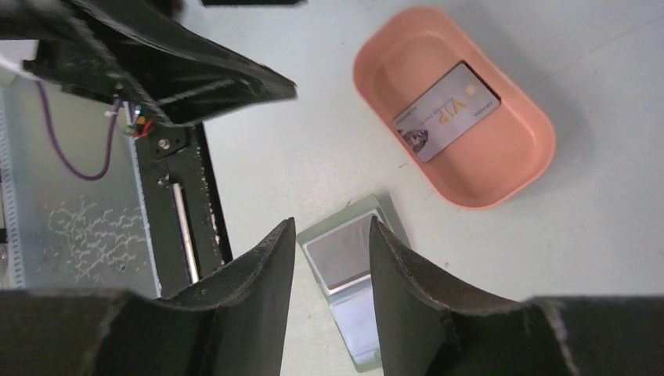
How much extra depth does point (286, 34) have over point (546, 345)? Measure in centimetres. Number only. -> 37.4
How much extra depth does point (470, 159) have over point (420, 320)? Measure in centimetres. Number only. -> 25.1
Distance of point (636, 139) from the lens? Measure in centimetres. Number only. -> 26.6
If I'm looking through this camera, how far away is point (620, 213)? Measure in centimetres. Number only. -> 26.8
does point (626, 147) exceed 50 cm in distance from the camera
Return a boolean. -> False
